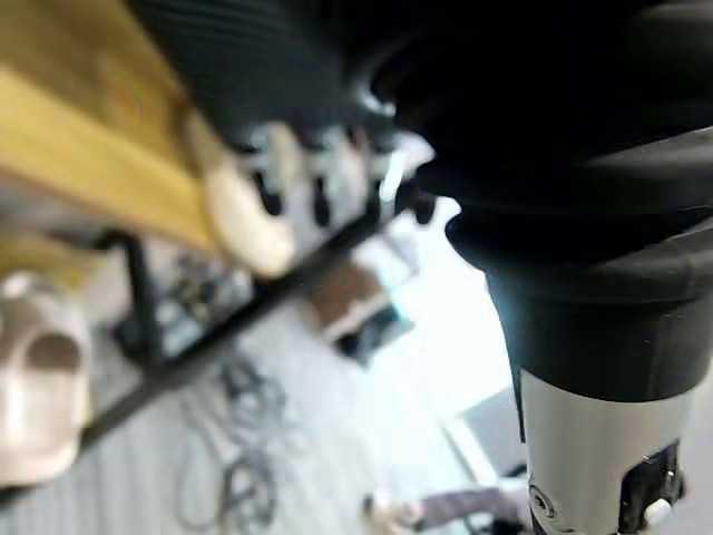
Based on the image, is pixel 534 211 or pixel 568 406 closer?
pixel 534 211

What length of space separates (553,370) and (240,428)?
1278 mm

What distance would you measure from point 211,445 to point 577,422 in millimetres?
1187

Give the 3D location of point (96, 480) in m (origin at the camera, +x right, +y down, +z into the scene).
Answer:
(-0.576, 0.416, 0.749)

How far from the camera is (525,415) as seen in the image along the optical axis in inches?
4.35

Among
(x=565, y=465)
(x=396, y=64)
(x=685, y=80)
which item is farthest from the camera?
(x=565, y=465)

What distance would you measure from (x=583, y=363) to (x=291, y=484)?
1.359 metres

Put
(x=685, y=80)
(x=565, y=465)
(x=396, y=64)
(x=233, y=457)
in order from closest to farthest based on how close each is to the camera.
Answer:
(x=685, y=80) → (x=396, y=64) → (x=565, y=465) → (x=233, y=457)

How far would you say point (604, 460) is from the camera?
3.62 inches

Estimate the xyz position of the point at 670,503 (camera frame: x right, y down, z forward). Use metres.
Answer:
(0.089, 0.063, 0.101)

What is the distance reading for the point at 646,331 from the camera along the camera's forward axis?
0.076 m

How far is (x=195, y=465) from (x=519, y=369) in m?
1.134

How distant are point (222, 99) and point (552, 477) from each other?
24.3 centimetres

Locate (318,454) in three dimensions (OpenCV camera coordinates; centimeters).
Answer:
(-18.6, 67.0, 140.5)

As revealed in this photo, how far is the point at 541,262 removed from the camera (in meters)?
0.074

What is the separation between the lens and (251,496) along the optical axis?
107.3 cm

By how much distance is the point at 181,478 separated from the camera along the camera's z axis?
92.8 centimetres

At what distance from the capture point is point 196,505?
0.921 m

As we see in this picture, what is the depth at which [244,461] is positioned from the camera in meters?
1.128

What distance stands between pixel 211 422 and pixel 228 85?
1131 millimetres

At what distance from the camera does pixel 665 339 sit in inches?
3.14

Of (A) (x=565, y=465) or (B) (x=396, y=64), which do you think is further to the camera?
(A) (x=565, y=465)

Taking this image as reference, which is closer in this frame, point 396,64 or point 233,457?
point 396,64
